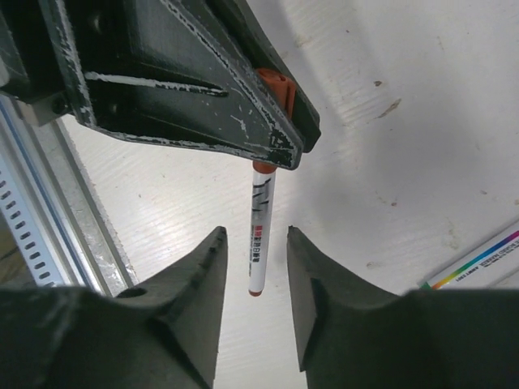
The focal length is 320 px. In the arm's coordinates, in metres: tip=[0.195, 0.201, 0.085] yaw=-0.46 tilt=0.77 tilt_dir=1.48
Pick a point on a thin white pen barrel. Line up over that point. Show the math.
Thin white pen barrel: at (263, 182)
Going straight down, the gripper lands at: (263, 229)
Offset right in the picture ≈ 0.004 m
Offset up in the picture ≈ 0.025 m
Picture right, in the arm's axes = (cos(yaw), sin(yaw)) = (cos(-0.46), sin(-0.46)) = (0.896, -0.444)
Picture up, in the arm's axes = (-sin(yaw), cos(yaw)) = (0.444, 0.896)
Move = offset right · picture right + offset up · picture up = 0.004 · (0.896, -0.444) + 0.025 · (0.444, 0.896) = (0.015, 0.021) m
Goal = tip + move = (0.195, 0.201) + (0.015, 0.021) = (0.210, 0.222) m
Distance to move = √(0.015² + 0.021²) = 0.026 m
Already lined up (within 0.02 m)? 0.026 ≥ 0.02, so no
